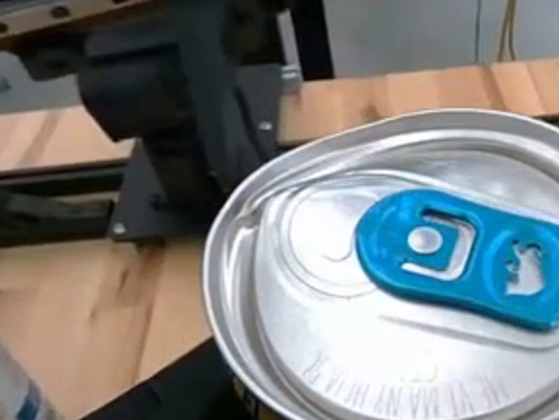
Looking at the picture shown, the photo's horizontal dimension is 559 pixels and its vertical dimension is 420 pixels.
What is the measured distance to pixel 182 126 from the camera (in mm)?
460

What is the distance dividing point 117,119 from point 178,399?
1.254ft

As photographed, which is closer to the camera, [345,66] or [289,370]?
[289,370]

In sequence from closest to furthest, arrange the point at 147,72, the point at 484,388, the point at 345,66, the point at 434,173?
1. the point at 484,388
2. the point at 434,173
3. the point at 147,72
4. the point at 345,66

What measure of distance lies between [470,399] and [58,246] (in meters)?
0.513

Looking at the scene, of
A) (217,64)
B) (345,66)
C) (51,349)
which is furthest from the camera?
(345,66)

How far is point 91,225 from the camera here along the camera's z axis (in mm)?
528

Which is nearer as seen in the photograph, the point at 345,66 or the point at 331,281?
the point at 331,281

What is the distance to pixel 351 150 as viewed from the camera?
0.088 m

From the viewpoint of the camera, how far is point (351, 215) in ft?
0.260

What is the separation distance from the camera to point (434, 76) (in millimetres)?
601

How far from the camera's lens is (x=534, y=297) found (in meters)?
0.067

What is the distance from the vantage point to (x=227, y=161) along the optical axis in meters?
0.192

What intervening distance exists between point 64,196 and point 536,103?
42.0 centimetres

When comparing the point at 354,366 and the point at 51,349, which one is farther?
the point at 51,349

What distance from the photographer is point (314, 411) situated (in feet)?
0.215

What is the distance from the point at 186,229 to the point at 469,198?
0.421 m

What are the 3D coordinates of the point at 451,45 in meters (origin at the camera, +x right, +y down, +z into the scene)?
(0.585, -0.559, 2.093)

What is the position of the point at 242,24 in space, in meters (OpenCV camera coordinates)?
(-0.012, -0.066, 0.229)

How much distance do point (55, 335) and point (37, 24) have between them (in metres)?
0.303

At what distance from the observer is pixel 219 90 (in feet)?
0.648

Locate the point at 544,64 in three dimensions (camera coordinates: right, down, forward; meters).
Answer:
(0.256, -0.141, 0.582)
